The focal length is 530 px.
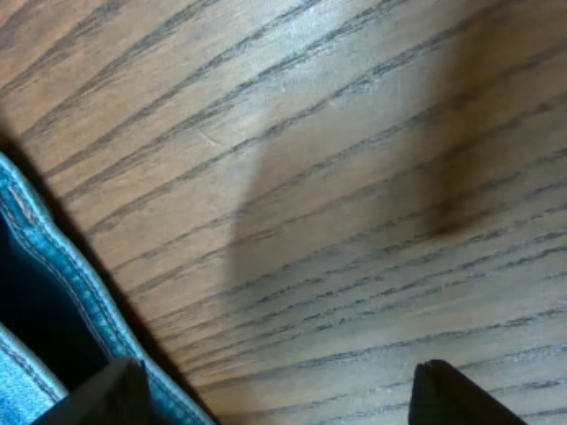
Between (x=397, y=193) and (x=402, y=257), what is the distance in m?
0.01

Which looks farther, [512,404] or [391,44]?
[512,404]

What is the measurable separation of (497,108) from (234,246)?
6.6 cm

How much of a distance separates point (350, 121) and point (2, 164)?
8.6 centimetres

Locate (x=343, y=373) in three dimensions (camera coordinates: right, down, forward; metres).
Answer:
(0.015, 0.040, 0.135)

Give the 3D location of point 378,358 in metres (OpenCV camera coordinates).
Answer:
(0.023, 0.036, 0.131)

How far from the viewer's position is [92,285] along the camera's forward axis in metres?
0.14

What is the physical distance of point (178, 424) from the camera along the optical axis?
0.479 ft

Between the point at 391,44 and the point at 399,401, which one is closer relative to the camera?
the point at 391,44

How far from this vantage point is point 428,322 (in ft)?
0.41

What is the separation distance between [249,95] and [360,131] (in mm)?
25

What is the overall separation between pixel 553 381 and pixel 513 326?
0.056 ft

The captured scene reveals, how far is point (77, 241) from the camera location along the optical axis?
0.454 ft

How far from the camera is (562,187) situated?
106 mm

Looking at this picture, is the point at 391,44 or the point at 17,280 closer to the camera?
the point at 391,44

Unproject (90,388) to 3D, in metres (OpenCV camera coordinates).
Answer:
(-0.028, 0.026, 0.079)

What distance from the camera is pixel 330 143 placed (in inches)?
4.48

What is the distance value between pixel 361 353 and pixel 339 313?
1.2 cm

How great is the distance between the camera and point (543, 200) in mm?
108

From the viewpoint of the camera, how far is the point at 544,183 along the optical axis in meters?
0.11

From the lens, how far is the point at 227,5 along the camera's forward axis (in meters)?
0.11
